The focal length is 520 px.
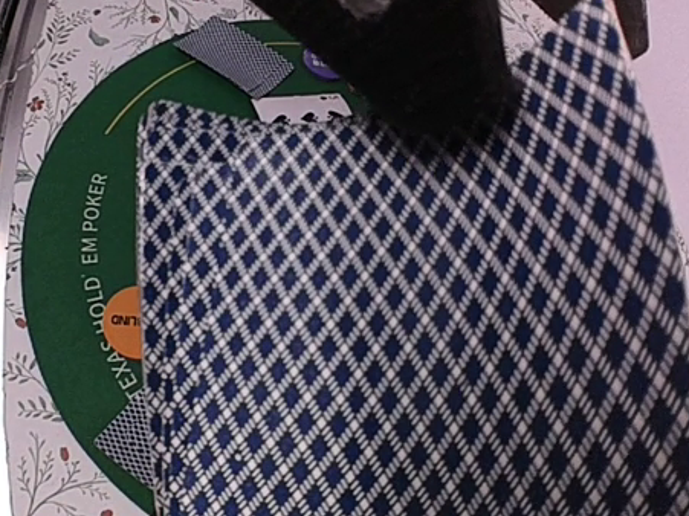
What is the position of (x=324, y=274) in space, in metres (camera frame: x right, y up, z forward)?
(-0.002, -0.002, 0.065)

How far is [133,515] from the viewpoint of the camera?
26.2cm

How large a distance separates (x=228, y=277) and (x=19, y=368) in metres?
0.281

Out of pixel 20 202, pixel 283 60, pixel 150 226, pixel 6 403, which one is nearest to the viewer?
pixel 150 226

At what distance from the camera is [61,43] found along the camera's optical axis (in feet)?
1.250

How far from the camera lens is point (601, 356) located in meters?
0.046

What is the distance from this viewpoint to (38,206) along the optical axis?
0.316 meters

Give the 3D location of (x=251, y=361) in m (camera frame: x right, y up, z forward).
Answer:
(-0.012, -0.013, 0.064)

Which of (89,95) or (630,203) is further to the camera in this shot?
(89,95)

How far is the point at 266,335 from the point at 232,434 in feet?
0.044

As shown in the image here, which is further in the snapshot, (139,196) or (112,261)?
(112,261)

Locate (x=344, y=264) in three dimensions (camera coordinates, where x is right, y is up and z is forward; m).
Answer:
(0.000, -0.001, 0.065)

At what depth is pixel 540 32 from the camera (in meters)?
0.650

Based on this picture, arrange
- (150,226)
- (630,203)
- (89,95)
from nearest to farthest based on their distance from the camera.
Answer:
1. (630,203)
2. (150,226)
3. (89,95)

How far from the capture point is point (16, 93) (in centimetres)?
34.7

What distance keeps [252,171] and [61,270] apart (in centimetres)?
28.9

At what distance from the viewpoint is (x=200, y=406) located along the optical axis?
64 millimetres

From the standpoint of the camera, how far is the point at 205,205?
73 mm

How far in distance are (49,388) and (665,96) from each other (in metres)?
0.717

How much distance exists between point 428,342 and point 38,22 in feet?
1.603

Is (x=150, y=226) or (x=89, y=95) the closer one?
(x=150, y=226)

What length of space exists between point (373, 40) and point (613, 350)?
41mm

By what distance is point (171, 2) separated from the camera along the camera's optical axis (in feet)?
1.456
